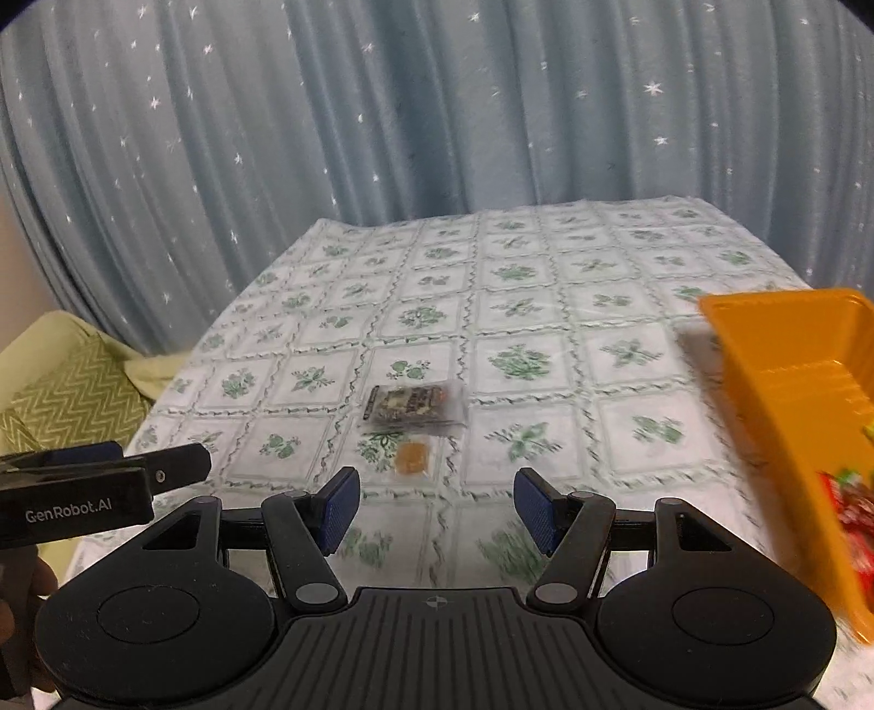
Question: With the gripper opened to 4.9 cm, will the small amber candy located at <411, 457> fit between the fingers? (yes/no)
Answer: yes

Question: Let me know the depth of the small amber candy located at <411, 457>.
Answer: 28.6 cm

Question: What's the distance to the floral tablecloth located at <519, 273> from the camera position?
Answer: 47.8 cm

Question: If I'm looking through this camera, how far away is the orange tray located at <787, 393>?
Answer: 24.6 cm

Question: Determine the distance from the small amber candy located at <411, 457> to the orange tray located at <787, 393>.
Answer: 31.5 cm

